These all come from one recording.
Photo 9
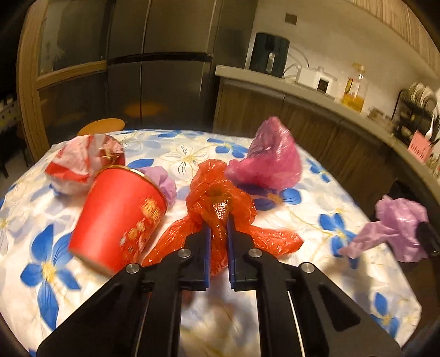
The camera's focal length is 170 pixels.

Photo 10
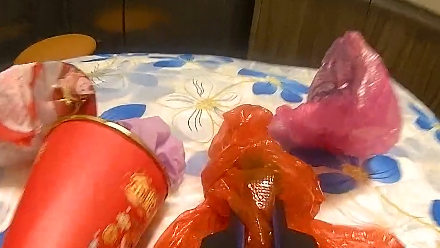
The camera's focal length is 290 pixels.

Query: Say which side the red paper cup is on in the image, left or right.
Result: Left
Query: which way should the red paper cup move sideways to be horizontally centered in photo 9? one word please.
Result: Right
